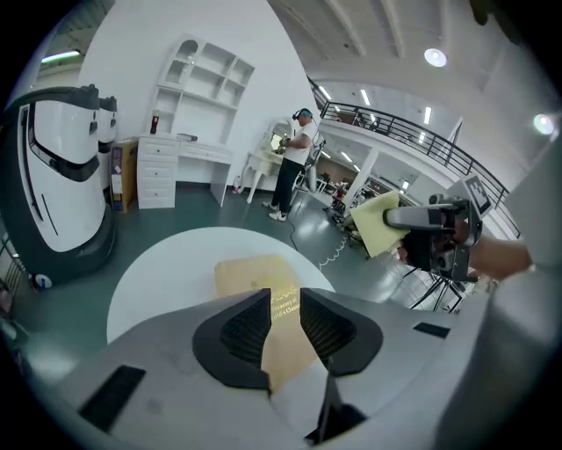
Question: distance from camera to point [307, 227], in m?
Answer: Around 2.353 m.

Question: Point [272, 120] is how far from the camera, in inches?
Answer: Around 76.2 in.

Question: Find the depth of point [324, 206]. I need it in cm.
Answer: Around 429.2 cm.

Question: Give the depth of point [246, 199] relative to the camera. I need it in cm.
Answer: Around 221.7 cm.

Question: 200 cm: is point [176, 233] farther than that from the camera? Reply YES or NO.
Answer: NO.

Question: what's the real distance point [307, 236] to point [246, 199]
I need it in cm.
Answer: Around 120.4 cm.

